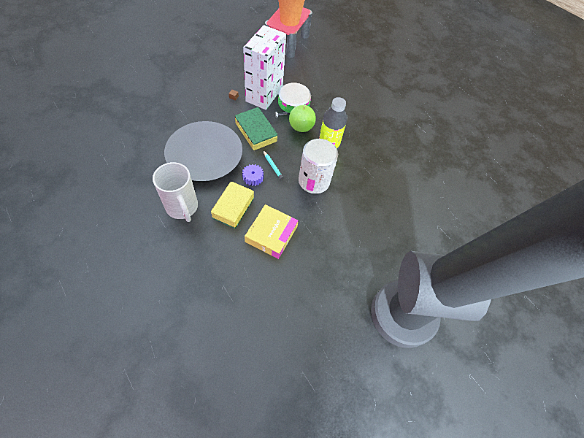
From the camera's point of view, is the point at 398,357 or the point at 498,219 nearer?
the point at 398,357

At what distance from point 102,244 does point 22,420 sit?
1.032 ft

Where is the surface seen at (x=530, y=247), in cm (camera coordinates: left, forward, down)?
(-21.0, 32.1, 2.5)

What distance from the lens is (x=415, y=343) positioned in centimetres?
65.6

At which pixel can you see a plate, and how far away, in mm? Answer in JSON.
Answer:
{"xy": [204, 150], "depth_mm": 869}

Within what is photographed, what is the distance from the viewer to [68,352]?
2.084ft

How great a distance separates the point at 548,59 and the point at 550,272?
116.1 centimetres

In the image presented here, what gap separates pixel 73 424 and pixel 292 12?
1024 mm

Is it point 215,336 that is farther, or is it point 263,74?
point 263,74

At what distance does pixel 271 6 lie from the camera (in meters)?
1.18

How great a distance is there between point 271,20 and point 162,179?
59.0cm

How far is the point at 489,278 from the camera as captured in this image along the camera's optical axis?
390mm

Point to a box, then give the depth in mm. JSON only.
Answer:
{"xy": [271, 231], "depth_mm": 748}

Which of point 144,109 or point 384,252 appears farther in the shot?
point 144,109

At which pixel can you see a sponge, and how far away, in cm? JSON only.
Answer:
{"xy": [255, 128], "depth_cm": 88.3}

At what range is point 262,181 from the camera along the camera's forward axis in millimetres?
842

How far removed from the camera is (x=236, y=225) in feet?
2.52

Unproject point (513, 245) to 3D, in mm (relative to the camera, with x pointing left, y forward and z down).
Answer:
(-208, 342, 25)

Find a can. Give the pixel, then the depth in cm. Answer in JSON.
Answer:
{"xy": [317, 166], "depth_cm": 74.3}

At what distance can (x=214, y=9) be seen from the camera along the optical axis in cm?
114.5

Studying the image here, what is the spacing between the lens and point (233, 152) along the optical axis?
0.86m
